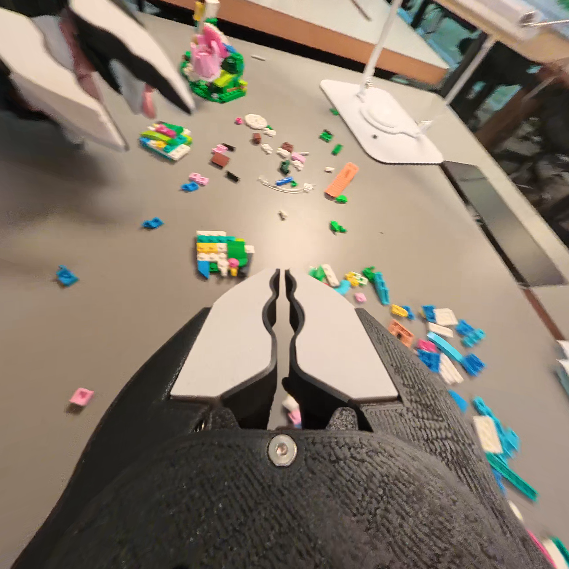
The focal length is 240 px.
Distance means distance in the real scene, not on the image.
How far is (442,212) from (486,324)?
168 mm

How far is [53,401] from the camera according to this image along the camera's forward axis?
0.458 ft

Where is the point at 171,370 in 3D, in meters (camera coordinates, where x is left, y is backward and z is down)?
(0.034, -0.071, 0.026)

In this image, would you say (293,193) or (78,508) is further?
(293,193)

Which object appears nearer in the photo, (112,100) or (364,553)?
(364,553)

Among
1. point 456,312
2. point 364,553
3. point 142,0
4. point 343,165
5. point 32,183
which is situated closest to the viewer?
point 364,553

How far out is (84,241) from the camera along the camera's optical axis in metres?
0.189

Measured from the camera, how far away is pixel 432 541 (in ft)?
0.127

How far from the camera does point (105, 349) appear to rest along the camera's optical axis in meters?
0.159

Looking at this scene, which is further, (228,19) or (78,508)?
(228,19)

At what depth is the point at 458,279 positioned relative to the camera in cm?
28.7

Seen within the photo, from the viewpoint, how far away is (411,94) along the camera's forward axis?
53.0 centimetres

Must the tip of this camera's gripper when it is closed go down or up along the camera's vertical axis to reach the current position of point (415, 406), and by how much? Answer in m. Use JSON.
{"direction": "down", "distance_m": 0.039}

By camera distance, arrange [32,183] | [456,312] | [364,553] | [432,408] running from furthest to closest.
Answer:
[456,312] > [32,183] > [432,408] > [364,553]

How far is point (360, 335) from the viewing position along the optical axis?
3.28 inches

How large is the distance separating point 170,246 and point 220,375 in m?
0.169

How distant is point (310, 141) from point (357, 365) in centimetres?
35.5

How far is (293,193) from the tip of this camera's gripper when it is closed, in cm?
16.9

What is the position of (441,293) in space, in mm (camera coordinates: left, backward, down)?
(-176, -268, 10)

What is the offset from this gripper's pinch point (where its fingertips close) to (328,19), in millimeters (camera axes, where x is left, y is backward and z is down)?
(-89, -330, -518)

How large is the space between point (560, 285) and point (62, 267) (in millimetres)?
573

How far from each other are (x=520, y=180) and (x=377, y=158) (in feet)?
8.827

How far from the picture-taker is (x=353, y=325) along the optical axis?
0.088m

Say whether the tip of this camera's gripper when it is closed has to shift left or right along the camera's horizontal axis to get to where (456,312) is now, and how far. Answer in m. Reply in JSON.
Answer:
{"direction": "right", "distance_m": 0.188}

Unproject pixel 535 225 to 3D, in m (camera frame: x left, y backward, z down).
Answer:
(-0.423, -0.402, -0.100)

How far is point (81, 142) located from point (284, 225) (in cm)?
21.4

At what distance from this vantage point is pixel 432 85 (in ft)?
2.066
